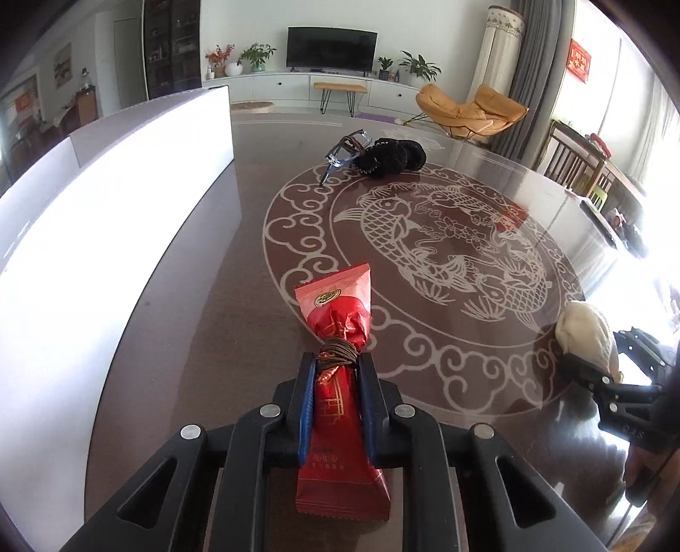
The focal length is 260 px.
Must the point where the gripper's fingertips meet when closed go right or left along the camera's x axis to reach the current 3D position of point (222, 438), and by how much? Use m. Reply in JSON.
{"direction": "left", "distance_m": 0.035}

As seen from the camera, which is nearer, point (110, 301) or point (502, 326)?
point (110, 301)

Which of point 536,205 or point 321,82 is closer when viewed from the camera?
point 536,205

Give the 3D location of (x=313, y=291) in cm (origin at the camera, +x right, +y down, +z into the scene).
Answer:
(-1.0, -0.1, 13.2)

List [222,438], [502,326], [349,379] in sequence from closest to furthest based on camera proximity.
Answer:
1. [222,438]
2. [349,379]
3. [502,326]

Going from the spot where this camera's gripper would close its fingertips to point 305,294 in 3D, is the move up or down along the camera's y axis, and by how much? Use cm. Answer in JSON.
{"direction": "up", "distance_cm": 3.5}

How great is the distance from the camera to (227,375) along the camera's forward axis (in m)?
0.131

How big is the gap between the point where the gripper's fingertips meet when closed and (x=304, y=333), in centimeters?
2.9

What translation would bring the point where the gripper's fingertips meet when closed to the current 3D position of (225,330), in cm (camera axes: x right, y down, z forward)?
(-6.5, -1.3, 1.7)

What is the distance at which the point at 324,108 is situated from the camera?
216.0cm

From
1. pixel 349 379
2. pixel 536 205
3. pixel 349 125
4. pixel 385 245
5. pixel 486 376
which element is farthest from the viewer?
pixel 349 125

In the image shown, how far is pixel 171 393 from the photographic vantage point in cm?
11.9

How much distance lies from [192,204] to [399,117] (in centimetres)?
276.3

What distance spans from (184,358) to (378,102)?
2832 mm

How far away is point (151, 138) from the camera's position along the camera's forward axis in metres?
0.122

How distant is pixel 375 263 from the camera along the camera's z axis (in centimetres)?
19.1

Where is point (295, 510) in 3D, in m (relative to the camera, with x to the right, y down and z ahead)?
(-0.018, 0.103, 0.092)

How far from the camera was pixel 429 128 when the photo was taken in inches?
72.63

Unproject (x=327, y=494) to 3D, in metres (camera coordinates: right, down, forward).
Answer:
(-0.002, 0.075, 0.077)

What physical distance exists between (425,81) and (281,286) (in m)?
2.980

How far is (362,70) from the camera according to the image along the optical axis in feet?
6.421

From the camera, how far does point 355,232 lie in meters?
0.211

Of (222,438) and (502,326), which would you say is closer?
(222,438)

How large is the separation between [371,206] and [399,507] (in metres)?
0.238

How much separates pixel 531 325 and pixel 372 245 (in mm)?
152

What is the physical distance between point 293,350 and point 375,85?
279.7 cm

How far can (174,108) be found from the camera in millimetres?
136
